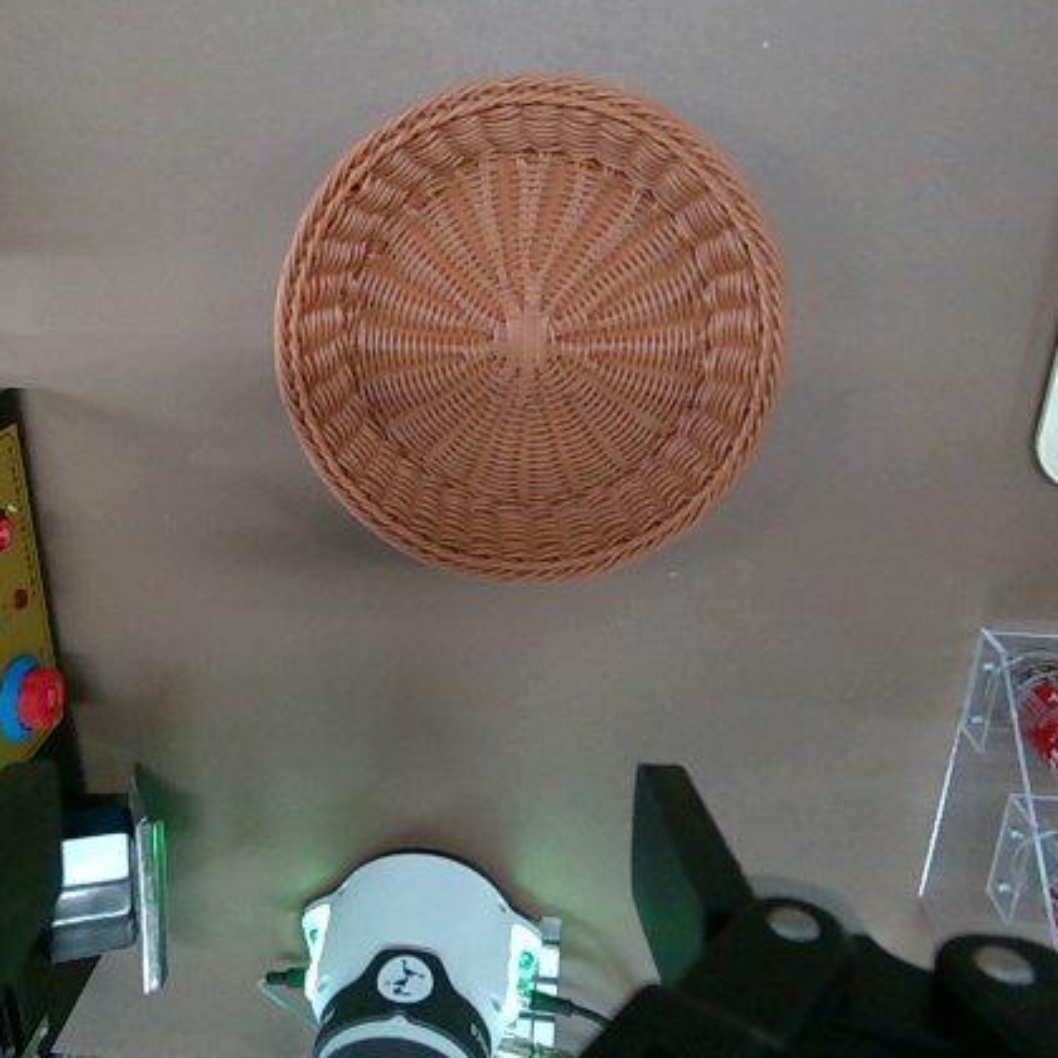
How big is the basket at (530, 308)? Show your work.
Actual span ≈ 28.8 cm
Edges: (275, 328), (784, 328)
Apparent span = 784 - 275 = 509 px
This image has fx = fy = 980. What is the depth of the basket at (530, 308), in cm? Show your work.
Depth = focal length × actual span / apparent span = 980 × 28.8 / 509 = 55.4 cm
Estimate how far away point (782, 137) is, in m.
0.558
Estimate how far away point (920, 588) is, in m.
0.636
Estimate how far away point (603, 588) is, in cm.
66.1
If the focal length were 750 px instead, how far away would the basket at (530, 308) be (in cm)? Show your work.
Depth = focal length × actual span / apparent span = 750 × 28.8 / 509 = 42.4 cm
